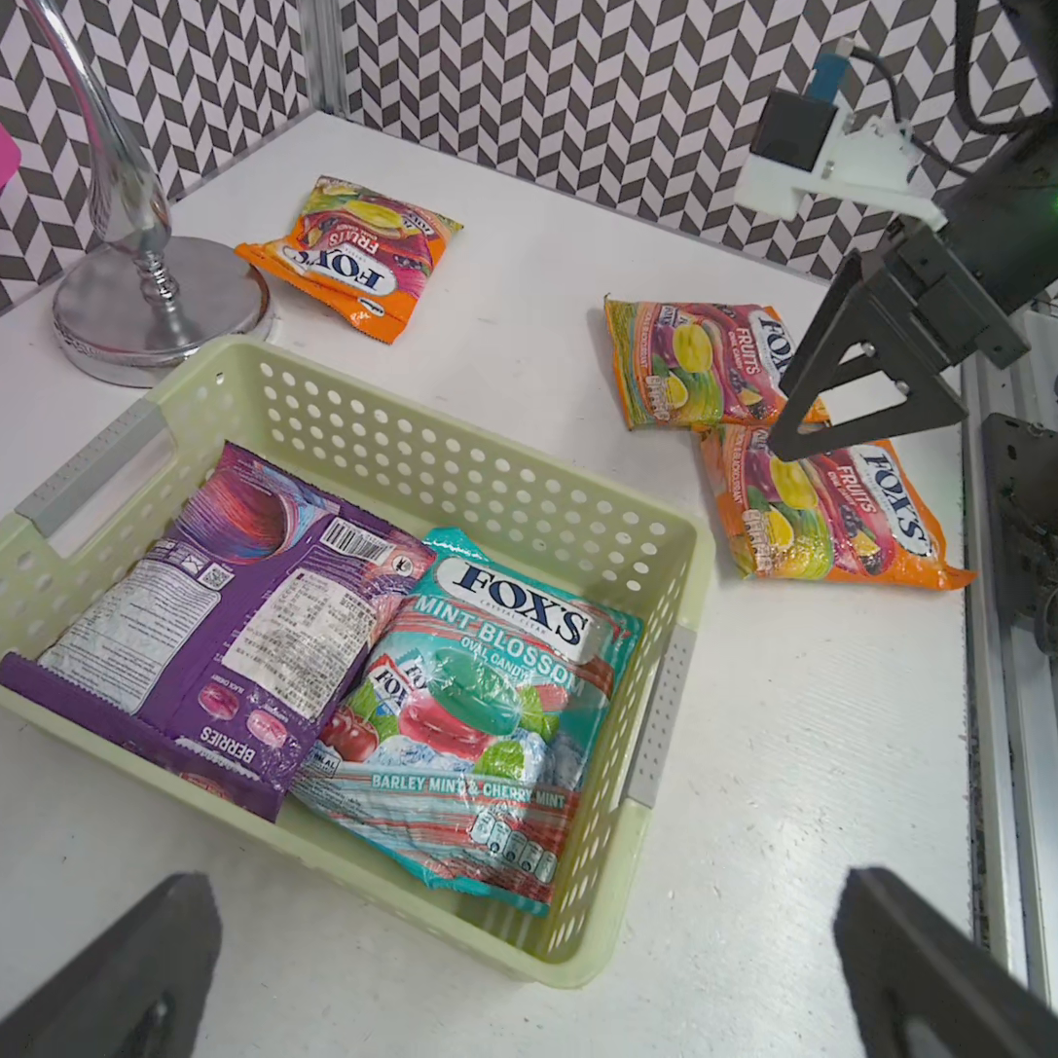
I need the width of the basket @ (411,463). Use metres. 0.212 m wide.
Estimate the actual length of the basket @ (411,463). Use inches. Looks like 11.8 in.
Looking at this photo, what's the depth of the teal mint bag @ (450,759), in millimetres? That's 310 mm.
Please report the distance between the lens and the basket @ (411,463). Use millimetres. I'd estimate 390 mm.
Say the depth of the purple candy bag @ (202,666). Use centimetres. 30.1 cm from the camera.
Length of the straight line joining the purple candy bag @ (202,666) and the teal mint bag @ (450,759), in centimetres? Estimated: 12.2 cm.
